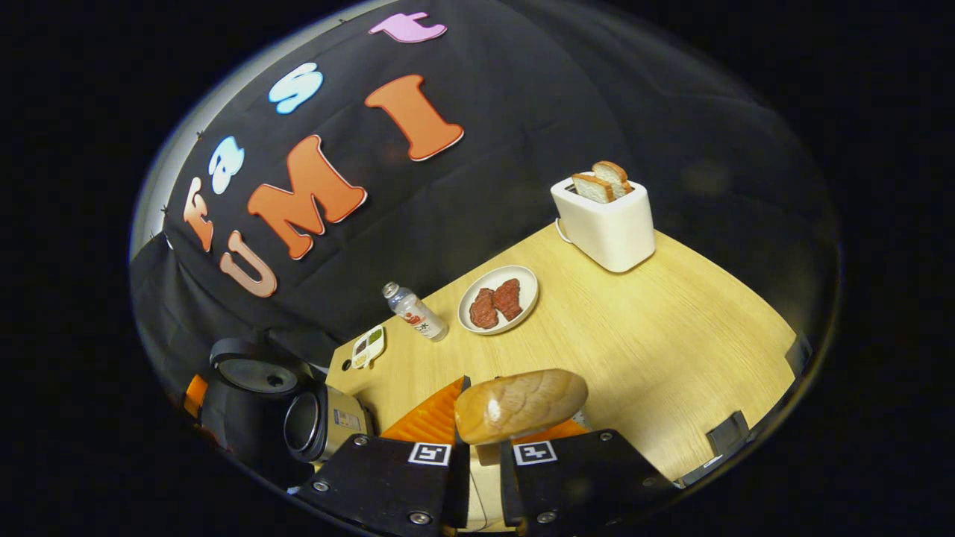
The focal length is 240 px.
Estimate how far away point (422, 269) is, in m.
0.760
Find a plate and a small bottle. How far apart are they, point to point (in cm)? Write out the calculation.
Plate: pixel (512, 271), depth ≈ 58.8 cm
Small bottle: pixel (406, 304), depth ≈ 49.3 cm
Difference across the image ≈ 25.0 cm
Depth difference = 58.8 − 49.3 = 9.5 cm
Total distance = √(difference across the image² + depth difference²) = √(25.0² + 9.5²) = 26.7 cm
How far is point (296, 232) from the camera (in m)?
0.577
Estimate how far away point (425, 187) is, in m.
0.614
